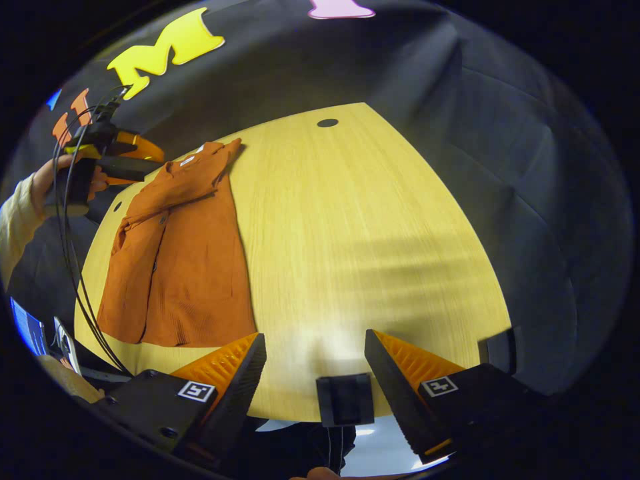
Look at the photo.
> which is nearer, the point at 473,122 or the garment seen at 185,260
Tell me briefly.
The garment seen at 185,260, by the look of it.
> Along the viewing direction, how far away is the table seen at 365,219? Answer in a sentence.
The camera is 28 cm from the table seen at 365,219.
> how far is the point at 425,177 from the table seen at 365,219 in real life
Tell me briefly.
Straight line: 14 cm.
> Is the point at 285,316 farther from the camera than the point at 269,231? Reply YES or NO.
NO
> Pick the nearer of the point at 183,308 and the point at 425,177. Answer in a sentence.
The point at 183,308 is nearer the lens.
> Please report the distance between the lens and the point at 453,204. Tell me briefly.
Roughly 26 cm.
